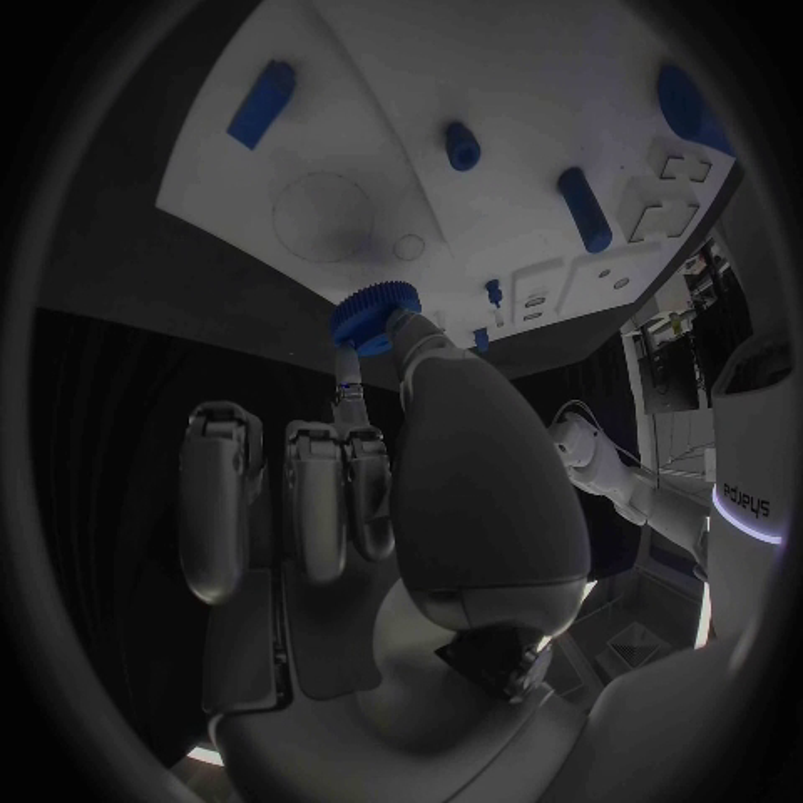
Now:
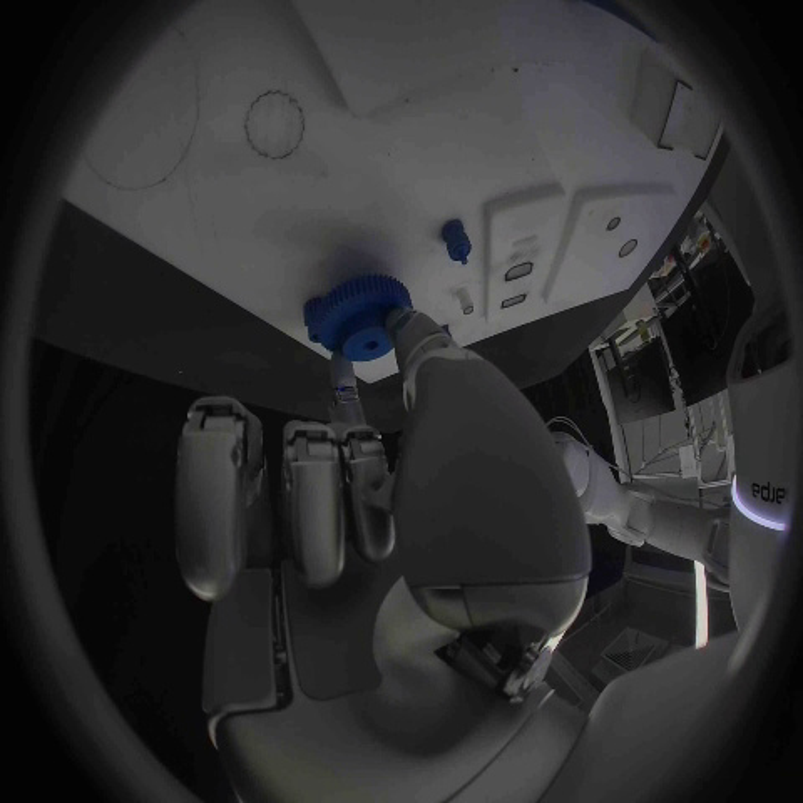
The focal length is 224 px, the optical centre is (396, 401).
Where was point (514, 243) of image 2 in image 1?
[530, 290]
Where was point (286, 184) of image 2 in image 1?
[406, 268]
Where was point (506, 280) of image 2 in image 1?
[526, 306]
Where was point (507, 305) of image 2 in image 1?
[528, 318]
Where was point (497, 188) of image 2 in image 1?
[521, 264]
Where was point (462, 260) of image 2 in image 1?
[497, 306]
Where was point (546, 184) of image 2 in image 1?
[552, 259]
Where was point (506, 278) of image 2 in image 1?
[526, 306]
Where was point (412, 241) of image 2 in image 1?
[468, 290]
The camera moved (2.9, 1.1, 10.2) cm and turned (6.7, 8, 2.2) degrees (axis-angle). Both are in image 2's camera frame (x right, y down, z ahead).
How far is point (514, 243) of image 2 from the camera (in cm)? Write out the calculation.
Same point in image 1: (530, 290)
Lens distortion: too large to triangulate
Estimated depth ≈ 12.2 cm
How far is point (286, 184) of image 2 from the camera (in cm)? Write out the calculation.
Same point in image 1: (406, 268)
Lens distortion: too large to triangulate
Estimated depth ≈ 7.4 cm
